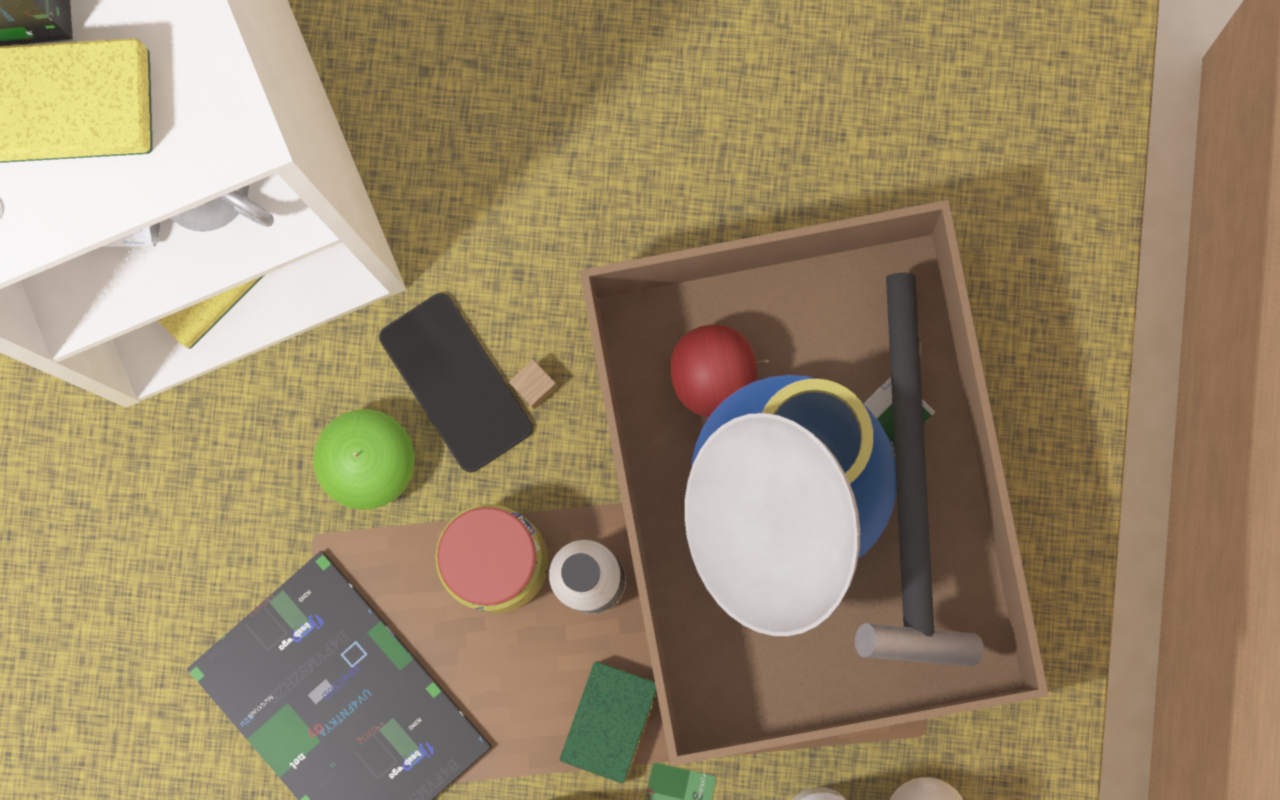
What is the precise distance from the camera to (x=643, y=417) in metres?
2.14

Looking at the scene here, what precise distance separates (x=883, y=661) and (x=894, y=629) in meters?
0.11

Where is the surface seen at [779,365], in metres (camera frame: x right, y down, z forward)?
(0.117, -0.029, 2.141)

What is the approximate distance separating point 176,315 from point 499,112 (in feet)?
1.06

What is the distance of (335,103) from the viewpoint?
7.173ft

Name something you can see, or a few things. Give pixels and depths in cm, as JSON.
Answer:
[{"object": "bottle", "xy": [587, 577], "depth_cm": 197.5}, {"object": "hammer", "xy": [912, 505], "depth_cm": 204.7}]

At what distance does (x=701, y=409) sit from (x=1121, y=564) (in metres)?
0.82

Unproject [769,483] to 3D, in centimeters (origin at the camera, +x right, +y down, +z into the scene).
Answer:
(10.3, 6.6, 202.2)

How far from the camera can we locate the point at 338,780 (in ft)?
6.92

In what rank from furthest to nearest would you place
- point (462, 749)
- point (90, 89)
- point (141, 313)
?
point (462, 749), point (141, 313), point (90, 89)

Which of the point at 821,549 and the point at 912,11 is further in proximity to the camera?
the point at 912,11

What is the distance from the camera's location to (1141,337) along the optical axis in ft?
9.08

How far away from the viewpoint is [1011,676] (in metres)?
2.10

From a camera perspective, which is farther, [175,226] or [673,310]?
[673,310]

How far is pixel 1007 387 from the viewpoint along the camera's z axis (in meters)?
2.13

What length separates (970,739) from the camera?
2102 mm

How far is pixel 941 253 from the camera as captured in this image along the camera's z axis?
210.0 cm

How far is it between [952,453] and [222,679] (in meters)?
0.64
